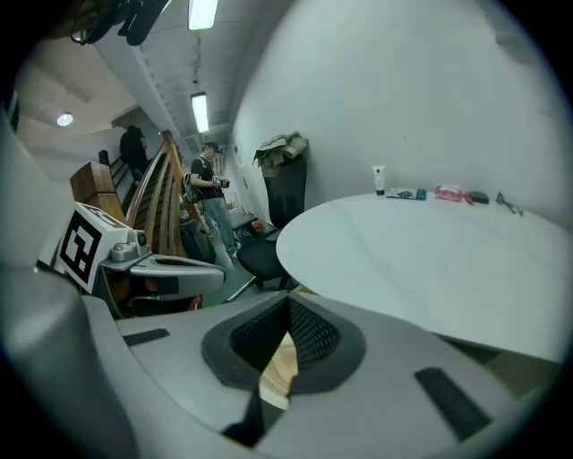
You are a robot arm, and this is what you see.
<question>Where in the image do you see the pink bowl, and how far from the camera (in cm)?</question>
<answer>I don't see any pink bowl in this image.</answer>
